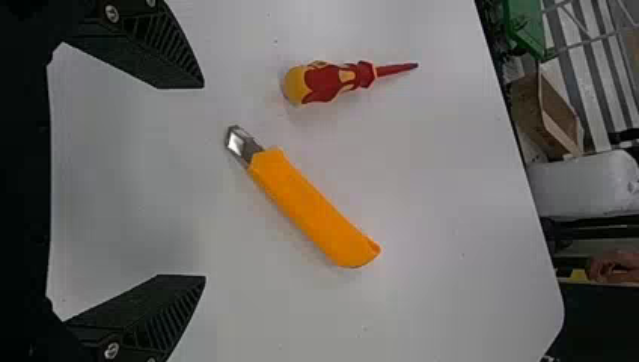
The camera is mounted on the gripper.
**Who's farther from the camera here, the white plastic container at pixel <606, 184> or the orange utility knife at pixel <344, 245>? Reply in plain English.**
Ranking the white plastic container at pixel <606, 184> and the orange utility knife at pixel <344, 245> by depth, the farther comes out as the white plastic container.

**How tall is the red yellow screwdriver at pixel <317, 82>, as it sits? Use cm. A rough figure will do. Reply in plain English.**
The red yellow screwdriver at pixel <317, 82> rises 3cm from the work surface.

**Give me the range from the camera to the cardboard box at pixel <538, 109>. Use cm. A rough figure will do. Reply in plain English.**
Looking through the camera, the cardboard box at pixel <538, 109> is about 214cm away.

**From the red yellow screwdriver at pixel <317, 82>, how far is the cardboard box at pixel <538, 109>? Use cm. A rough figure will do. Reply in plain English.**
Straight-line distance, the red yellow screwdriver at pixel <317, 82> to the cardboard box at pixel <538, 109>: 240cm.

